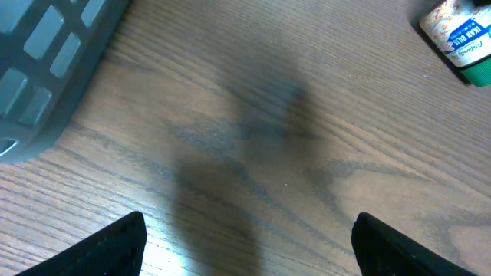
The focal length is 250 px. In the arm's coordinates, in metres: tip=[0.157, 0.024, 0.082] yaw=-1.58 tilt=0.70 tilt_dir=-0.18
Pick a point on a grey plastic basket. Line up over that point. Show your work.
Grey plastic basket: at (55, 31)
Where the gripper would land: (227, 212)
Error right in the picture ≈ -0.099 m
Error up in the picture ≈ 0.096 m
Picture right, in the arm's axes = (cos(yaw), sin(yaw)) = (cos(-1.58), sin(-1.58)) = (-0.009, -1.000)
Picture up, in the arm's axes = (-sin(yaw), cos(yaw)) = (1.000, -0.009)
Move = error right × picture right + error up × picture up = -0.099 × (-0.009, -1.000) + 0.096 × (1.000, -0.009) = (0.097, 0.098) m
Target = tip + move = (0.157, 0.024) + (0.097, 0.098) = (0.254, 0.122) m
Length of the move = √(0.097² + 0.098²) = 0.138 m
Lined up before the move (within 0.02 m)? 0.138 ≥ 0.02, so no
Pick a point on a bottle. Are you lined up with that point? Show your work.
Bottle: at (456, 25)
Where the gripper would land: (227, 212)
Error right in the picture ≈ 0.193 m
Error up in the picture ≈ 0.160 m
Picture right, in the arm's axes = (cos(yaw), sin(yaw)) = (cos(-1.58), sin(-1.58)) = (-0.009, -1.000)
Picture up, in the arm's axes = (-sin(yaw), cos(yaw)) = (1.000, -0.009)
Move = error right × picture right + error up × picture up = 0.193 × (-0.009, -1.000) + 0.160 × (1.000, -0.009) = (0.158, -0.194) m
Target = tip + move = (0.157, 0.024) + (0.158, -0.194) = (0.315, -0.170) m
Length of the move = √(0.158² + (-0.194)²) = 0.250 m
Lined up (within 0.02 m)? 0.250 ≥ 0.02, so no
